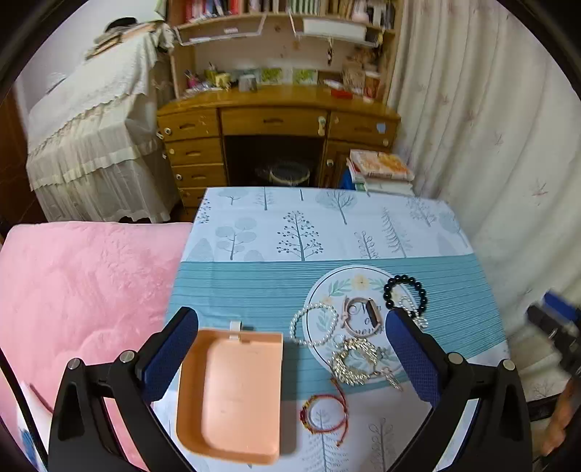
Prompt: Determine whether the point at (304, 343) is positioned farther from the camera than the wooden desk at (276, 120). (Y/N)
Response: N

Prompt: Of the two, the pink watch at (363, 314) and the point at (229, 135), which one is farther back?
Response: the point at (229, 135)

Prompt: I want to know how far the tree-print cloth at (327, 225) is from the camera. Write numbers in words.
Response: forty-five centimetres

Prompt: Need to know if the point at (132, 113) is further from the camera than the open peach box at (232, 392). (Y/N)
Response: Y

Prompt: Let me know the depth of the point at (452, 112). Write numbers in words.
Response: fifty-one centimetres

